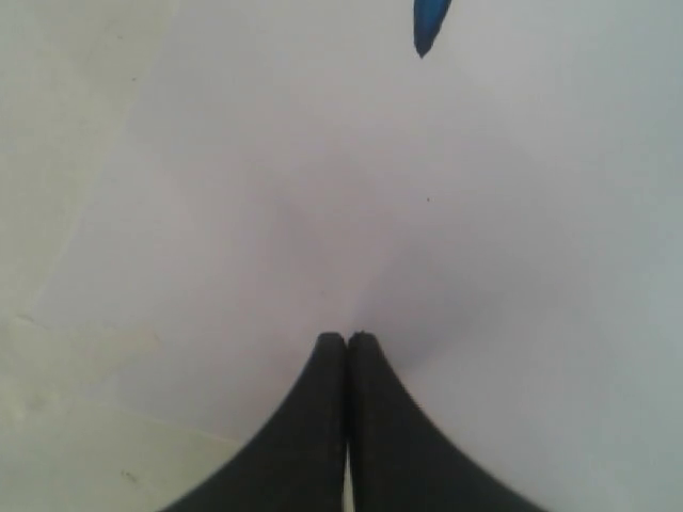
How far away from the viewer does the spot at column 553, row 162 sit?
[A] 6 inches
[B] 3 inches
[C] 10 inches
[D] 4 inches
A
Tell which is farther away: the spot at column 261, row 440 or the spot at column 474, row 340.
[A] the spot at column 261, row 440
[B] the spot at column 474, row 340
B
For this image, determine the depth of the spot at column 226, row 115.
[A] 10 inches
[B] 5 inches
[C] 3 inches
B
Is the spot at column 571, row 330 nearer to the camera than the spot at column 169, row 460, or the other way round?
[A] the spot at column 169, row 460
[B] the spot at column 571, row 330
A
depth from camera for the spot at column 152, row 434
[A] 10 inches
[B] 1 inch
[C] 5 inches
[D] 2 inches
C
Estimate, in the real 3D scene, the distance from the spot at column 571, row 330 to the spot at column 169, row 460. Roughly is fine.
5 inches
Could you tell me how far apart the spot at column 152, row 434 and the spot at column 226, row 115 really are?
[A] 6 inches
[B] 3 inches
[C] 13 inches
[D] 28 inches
B
